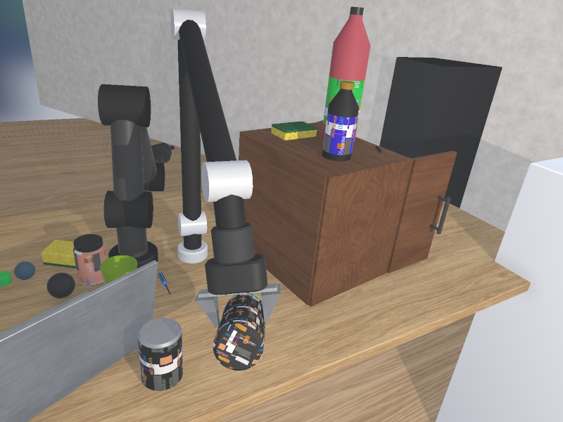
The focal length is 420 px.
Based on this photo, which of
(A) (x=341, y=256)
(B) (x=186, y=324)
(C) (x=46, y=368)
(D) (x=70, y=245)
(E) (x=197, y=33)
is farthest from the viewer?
(D) (x=70, y=245)

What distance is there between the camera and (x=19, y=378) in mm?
618

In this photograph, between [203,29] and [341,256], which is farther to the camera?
[341,256]

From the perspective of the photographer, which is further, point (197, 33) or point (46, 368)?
point (197, 33)

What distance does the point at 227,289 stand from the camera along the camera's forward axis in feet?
2.10

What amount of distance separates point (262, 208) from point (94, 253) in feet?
1.33

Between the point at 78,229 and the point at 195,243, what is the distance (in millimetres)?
381

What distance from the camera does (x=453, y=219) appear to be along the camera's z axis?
4.860ft

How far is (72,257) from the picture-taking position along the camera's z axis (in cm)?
103.6

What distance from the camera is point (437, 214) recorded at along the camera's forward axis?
3.792ft

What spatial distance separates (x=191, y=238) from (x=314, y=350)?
1.417ft

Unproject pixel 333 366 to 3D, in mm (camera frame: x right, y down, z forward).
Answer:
(106, 314, 849)

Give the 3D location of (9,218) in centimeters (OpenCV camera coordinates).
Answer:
(-80.0, 2.2, 124.1)

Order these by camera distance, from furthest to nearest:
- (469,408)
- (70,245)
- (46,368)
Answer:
(469,408), (70,245), (46,368)

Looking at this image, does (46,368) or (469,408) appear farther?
(469,408)

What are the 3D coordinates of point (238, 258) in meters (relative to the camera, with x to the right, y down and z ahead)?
(-0.063, 0.071, 0.628)

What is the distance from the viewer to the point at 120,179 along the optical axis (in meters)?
0.97

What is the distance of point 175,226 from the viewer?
50.43 inches

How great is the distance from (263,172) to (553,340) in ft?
2.95

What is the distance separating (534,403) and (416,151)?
1634 mm

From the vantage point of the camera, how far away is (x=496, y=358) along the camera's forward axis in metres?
1.30

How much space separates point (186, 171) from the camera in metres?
1.01

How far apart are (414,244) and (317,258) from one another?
35.7 centimetres
